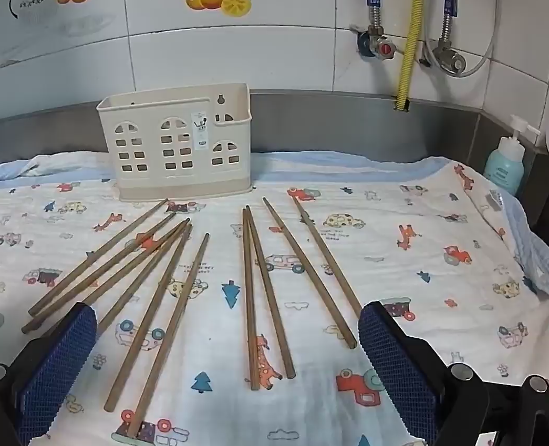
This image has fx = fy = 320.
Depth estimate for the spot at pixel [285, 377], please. The spot at pixel [285, 377] sits about 24.2cm away.
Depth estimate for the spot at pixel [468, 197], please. The spot at pixel [468, 197] sits about 45.4cm away.
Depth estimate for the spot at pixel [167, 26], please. The spot at pixel [167, 26] sits about 41.7cm away.
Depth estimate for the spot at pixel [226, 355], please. The spot at pixel [226, 355] sits about 25.5cm away.
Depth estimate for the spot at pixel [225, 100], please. The spot at pixel [225, 100] sits about 42.0cm away.
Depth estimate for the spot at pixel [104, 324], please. The spot at pixel [104, 324] sits about 26.4cm away.
